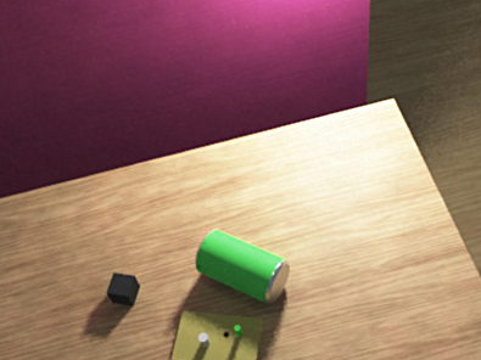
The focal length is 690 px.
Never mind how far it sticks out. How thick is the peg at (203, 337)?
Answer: 13 millimetres
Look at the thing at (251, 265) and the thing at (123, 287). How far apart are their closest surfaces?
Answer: 87 millimetres
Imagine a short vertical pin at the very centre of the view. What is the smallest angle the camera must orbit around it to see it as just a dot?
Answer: 37°
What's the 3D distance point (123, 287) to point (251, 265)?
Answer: 188 millimetres
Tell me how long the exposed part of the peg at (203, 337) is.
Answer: 19 millimetres
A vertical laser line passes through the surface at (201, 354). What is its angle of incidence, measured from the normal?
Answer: 0°
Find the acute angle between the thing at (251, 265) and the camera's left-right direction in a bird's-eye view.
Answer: 30°
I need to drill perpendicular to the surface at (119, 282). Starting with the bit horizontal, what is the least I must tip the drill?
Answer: 90°
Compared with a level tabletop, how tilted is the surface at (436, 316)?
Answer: 0°
